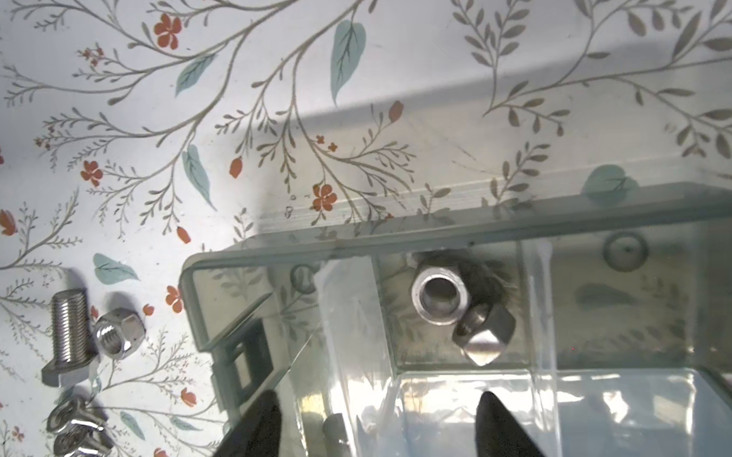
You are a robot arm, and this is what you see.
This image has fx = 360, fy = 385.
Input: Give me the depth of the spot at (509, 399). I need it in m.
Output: 0.171
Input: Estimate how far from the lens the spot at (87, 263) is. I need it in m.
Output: 0.228
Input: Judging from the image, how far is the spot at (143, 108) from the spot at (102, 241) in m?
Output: 0.082
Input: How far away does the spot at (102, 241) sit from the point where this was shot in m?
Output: 0.220
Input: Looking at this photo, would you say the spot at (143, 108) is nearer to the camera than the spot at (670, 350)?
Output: No
